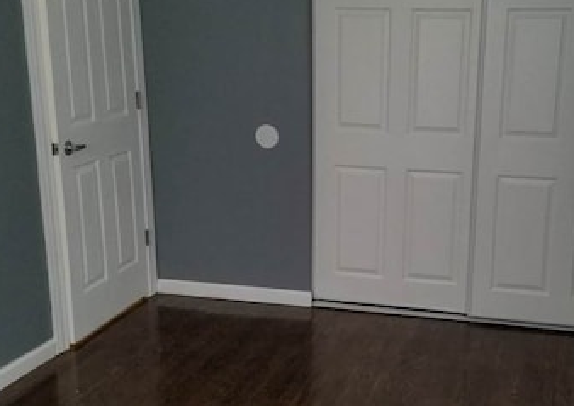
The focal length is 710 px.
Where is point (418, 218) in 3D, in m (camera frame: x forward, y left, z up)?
(3.62, -0.68, -0.08)

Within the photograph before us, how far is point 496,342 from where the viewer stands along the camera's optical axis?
3357mm

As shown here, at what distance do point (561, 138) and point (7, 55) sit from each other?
242 cm

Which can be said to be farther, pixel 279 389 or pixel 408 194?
pixel 408 194

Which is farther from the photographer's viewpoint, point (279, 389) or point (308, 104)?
point (308, 104)

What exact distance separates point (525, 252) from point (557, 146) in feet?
1.81

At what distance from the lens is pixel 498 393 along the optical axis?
9.41 ft

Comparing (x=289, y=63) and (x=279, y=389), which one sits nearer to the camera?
(x=279, y=389)

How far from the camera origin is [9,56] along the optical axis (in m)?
3.03

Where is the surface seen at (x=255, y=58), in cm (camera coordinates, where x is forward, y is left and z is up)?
(367, 15, 73)

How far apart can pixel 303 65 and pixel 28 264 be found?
1.55m

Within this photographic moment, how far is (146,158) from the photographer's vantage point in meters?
3.96

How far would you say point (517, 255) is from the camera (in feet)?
11.3

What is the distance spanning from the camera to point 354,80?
357cm

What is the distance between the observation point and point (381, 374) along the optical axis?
308 centimetres

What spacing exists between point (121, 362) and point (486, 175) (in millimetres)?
1910

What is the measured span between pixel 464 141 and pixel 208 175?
54.4 inches

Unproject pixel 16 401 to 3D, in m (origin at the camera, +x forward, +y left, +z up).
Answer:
(3.01, 1.06, -0.79)

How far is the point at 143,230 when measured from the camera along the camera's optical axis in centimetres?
401

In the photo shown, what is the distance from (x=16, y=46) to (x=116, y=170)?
855 mm

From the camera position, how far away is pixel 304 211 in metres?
3.78
